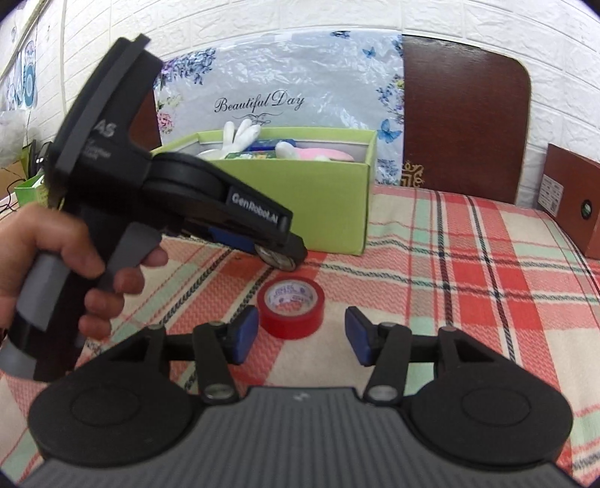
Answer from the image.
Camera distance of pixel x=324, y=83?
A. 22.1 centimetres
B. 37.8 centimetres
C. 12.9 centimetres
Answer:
B. 37.8 centimetres
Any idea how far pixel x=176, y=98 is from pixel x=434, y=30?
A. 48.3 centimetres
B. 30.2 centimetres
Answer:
A. 48.3 centimetres
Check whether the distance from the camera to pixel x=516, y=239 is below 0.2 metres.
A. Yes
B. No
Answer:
B. No
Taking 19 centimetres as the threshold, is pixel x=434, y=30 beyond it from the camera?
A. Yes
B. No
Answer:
A. Yes
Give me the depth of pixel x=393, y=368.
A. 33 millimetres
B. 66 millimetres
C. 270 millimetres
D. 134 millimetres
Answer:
B. 66 millimetres
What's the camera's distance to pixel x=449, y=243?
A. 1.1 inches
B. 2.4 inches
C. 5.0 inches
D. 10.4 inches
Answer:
D. 10.4 inches
